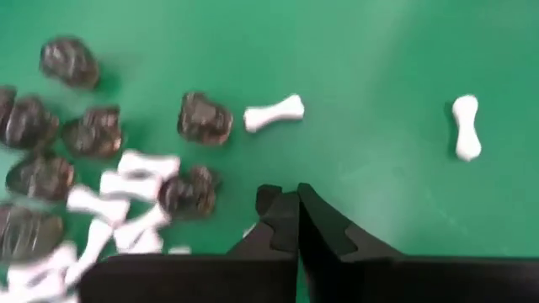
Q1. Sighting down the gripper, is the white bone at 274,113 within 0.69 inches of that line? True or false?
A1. False

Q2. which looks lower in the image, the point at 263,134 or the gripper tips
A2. The gripper tips

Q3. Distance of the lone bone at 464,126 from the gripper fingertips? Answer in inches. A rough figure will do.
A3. Approx. 3 inches

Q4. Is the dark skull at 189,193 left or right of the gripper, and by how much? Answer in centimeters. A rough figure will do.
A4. Left: 4 centimeters

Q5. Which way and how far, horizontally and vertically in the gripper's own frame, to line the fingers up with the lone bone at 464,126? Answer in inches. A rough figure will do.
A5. Right: 3 inches / up: 1 inch

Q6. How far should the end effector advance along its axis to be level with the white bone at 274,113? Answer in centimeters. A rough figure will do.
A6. Approx. 1 centimeter

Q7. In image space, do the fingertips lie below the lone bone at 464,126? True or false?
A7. True

